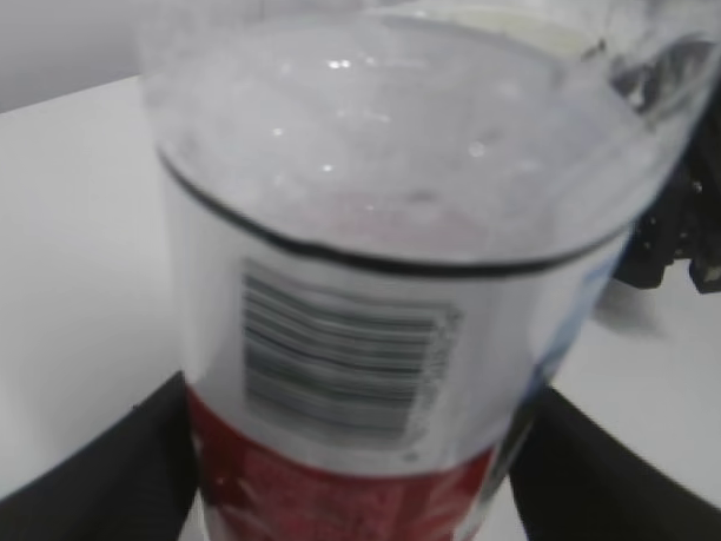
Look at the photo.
<question>Distance of the surface at (70, 94) from the lens, in inches?</question>
<answer>13</answer>
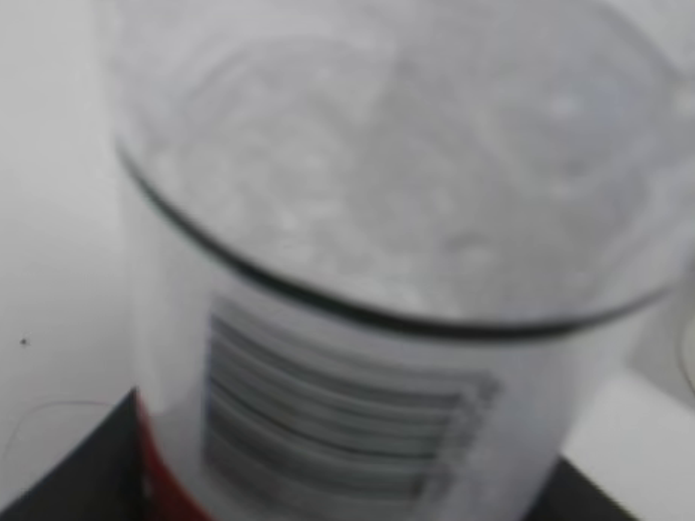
<question>Distance of the surface at (15, 14) from the lens, in inches?</question>
<answer>12</answer>
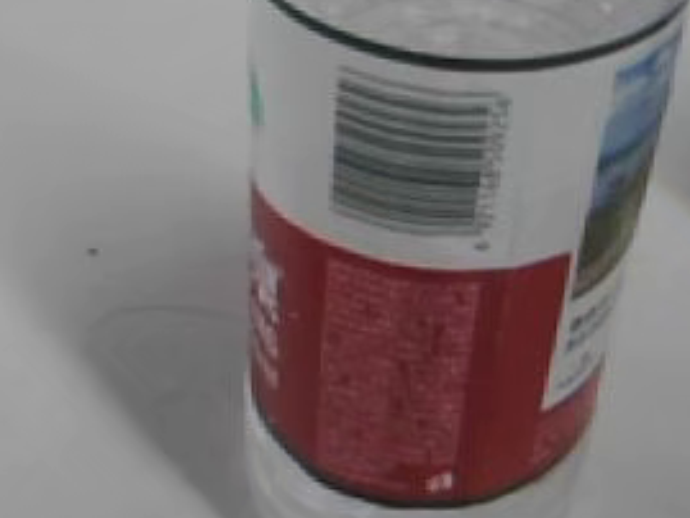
<question>Distance of the surface at (534, 326) from the lens, in inches?</question>
<answer>7</answer>
